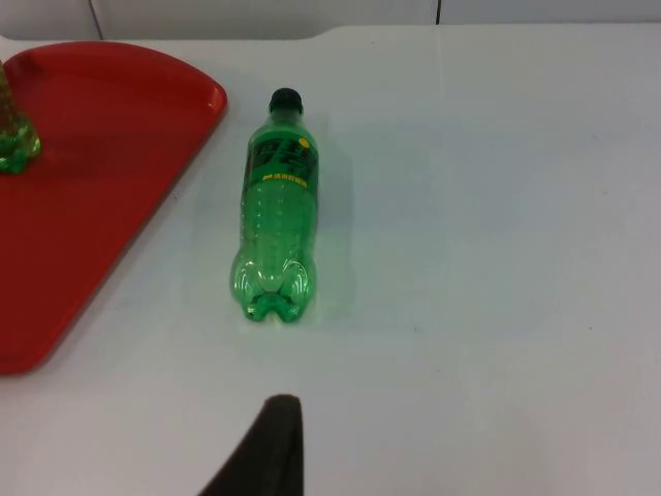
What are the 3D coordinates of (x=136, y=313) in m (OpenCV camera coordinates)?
(-0.146, 0.036, 0.479)

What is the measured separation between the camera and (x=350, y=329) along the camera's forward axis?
463 mm

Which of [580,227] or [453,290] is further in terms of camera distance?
[580,227]

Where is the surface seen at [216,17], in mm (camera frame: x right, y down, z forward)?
(-130, -287, 732)

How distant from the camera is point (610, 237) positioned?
20.19 inches

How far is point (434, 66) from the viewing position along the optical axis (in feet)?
2.21

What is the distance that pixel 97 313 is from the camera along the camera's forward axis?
0.48 m

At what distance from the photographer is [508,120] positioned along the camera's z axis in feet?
2.01

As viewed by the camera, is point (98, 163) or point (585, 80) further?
point (585, 80)

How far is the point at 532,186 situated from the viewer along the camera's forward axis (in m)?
0.55

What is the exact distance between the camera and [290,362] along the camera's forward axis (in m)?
0.45

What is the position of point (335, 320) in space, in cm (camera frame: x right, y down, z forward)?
(0.4, 4.1, 46.8)

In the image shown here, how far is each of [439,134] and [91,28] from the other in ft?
1.45

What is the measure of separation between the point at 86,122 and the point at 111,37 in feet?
0.61

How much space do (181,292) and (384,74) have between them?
0.33 m

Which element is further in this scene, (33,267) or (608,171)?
(608,171)

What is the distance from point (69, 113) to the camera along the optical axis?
63.6 cm

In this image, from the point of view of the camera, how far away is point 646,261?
496mm

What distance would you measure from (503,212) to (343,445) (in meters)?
0.25

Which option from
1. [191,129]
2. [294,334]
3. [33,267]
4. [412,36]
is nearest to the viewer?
[294,334]

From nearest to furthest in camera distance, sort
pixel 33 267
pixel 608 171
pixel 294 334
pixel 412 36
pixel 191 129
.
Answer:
pixel 294 334
pixel 33 267
pixel 608 171
pixel 191 129
pixel 412 36

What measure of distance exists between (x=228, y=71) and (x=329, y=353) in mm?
371

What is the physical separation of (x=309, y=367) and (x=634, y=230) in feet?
0.95
